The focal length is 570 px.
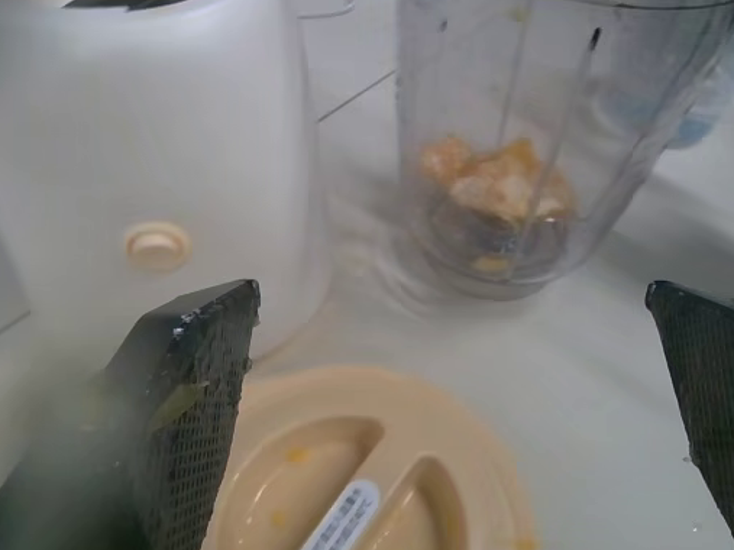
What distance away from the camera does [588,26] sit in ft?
0.50

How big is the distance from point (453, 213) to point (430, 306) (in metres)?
0.06

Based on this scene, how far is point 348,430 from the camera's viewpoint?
8.27 inches

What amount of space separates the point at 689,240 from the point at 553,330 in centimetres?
11.2

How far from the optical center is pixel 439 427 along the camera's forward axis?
0.689 feet

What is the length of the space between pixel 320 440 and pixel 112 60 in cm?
14.0

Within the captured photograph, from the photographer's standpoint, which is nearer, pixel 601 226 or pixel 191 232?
pixel 191 232

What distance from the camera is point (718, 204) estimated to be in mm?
332

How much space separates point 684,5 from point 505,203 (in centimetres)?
9.2

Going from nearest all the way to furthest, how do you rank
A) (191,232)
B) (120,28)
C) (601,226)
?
(120,28)
(191,232)
(601,226)

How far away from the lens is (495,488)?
0.20 meters

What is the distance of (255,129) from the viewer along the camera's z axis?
18.2 centimetres

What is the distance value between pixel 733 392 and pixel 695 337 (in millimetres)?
11

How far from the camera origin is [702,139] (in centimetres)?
38.3

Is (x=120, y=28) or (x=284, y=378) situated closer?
(x=120, y=28)

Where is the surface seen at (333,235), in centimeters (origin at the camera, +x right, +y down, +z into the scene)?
(-1.8, -2.2, 30.3)

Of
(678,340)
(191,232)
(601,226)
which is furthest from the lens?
(601,226)

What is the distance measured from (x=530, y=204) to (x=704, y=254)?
5.83 inches

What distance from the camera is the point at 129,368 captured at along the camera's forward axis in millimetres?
65

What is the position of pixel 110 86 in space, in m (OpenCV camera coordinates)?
(-0.068, -0.051, 0.152)

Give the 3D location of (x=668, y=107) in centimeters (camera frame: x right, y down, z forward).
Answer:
(10.3, -5.8, 18.6)

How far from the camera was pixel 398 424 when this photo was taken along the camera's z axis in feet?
0.69
